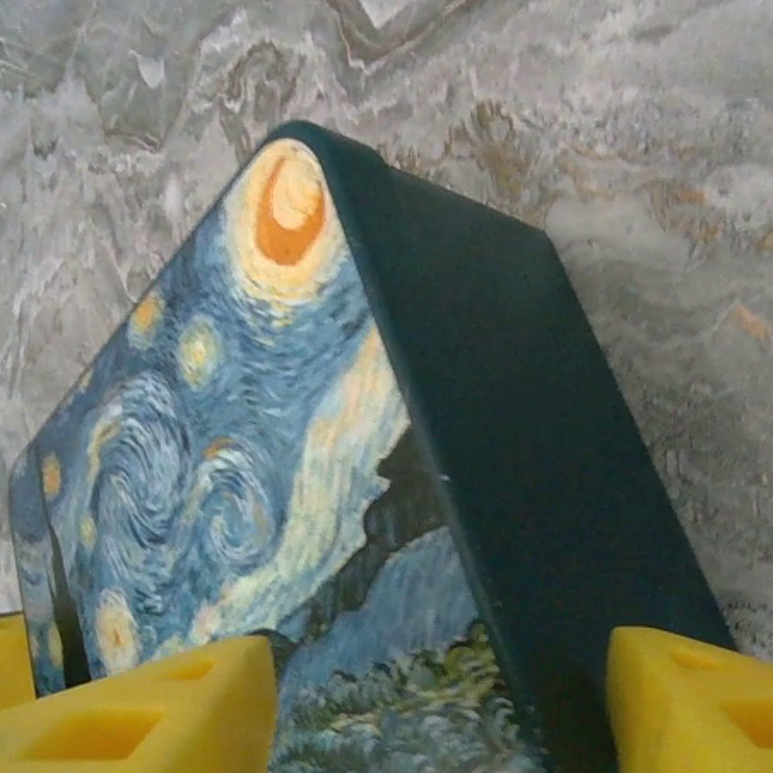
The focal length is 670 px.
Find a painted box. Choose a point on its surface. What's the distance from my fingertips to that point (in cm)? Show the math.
Where the fingertips would meet: at (440, 664), depth ~ 9.3 cm
Painted box: at (349, 443), depth ~ 10.7 cm
Ahead = object depth - fingertip depth = 10.7 - 9.3 = 1.4 cm
Right of the fingertips ~ -1.4 cm
Down from the fingertips ~ -3.0 cm
Straight-line distance = sqrt(ahead**2 + right**2 + down**2) = sqrt(1.4**2 + (-1.4)**2 + (-3.0)**2) = 3.6 cm
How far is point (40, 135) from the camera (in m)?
0.414
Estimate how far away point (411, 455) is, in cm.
9.8
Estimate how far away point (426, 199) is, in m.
0.128
